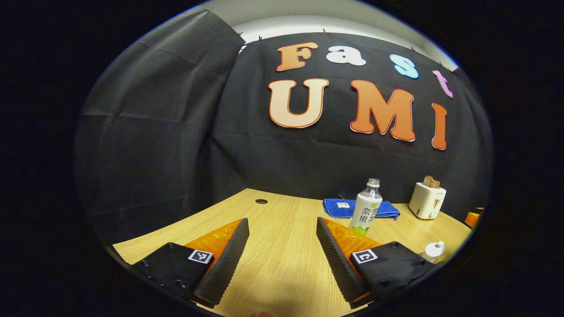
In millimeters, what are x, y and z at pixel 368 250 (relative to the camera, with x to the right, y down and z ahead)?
(58, 68, 62)

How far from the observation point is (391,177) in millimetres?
632

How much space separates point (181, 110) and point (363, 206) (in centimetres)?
93.6

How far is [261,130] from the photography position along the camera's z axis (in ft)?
2.57

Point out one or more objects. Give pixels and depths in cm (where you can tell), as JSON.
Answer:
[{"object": "lidded teacup", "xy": [434, 250]}, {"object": "bottle", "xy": [367, 211], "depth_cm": 25.2}]

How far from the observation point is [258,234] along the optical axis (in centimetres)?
36.1

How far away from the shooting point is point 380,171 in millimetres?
644

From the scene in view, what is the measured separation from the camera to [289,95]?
28.31 inches

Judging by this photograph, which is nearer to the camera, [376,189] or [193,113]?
[376,189]

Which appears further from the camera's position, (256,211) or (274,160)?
(274,160)

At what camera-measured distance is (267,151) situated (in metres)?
0.78

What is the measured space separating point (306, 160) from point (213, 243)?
0.68 m

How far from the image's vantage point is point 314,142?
28.01 inches

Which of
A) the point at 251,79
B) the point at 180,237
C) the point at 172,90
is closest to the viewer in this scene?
the point at 180,237

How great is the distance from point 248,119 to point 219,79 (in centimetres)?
45.2

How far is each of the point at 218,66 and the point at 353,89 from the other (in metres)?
0.93

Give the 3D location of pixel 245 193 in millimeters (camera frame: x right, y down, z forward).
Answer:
(-191, 200, 725)

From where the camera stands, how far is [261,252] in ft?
0.91
